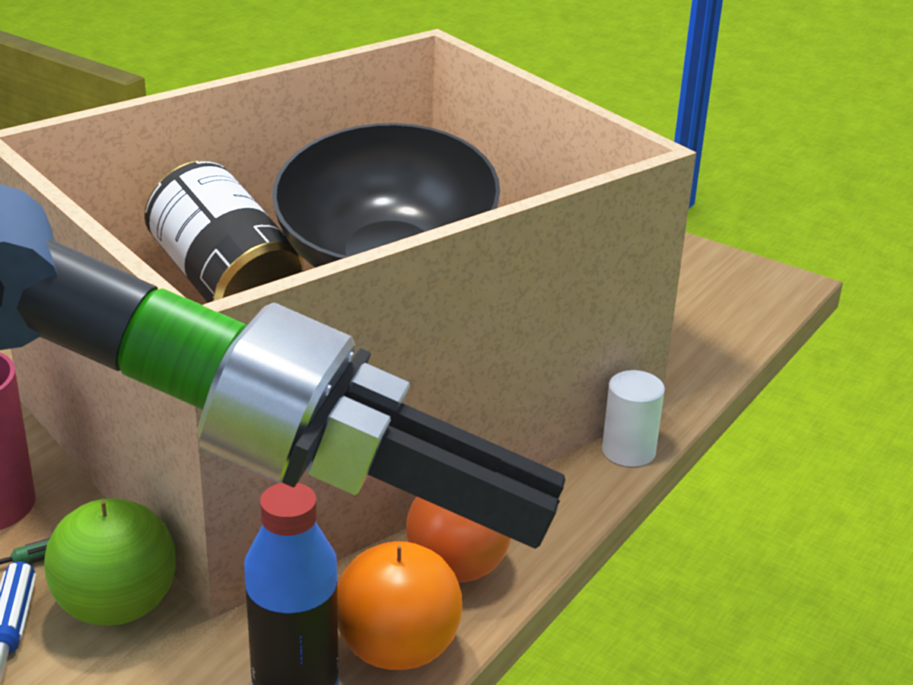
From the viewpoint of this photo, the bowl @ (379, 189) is 1.058 meters away.
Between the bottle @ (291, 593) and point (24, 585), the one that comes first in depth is the bottle @ (291, 593).
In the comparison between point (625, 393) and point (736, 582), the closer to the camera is point (625, 393).
